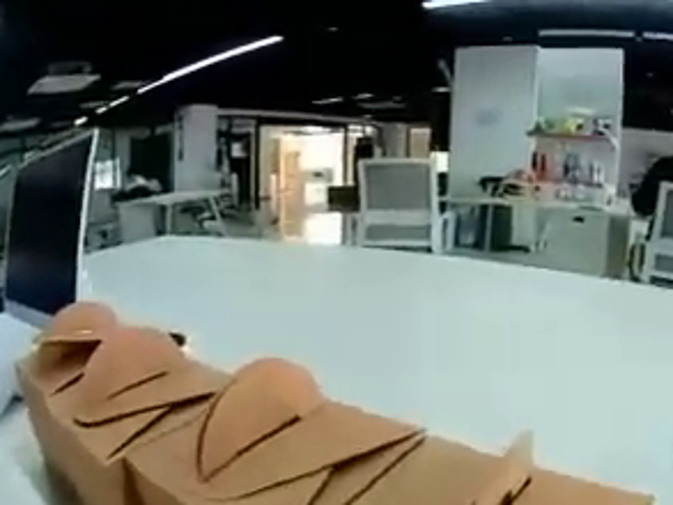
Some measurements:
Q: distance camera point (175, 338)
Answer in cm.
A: 54.6 centimetres
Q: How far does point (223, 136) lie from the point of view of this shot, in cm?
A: 555.7 centimetres
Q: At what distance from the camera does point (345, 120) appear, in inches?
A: 211.8 inches
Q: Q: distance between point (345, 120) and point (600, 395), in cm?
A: 527.5 centimetres
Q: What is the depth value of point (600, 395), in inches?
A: 14.3 inches
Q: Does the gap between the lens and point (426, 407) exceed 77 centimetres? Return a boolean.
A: False
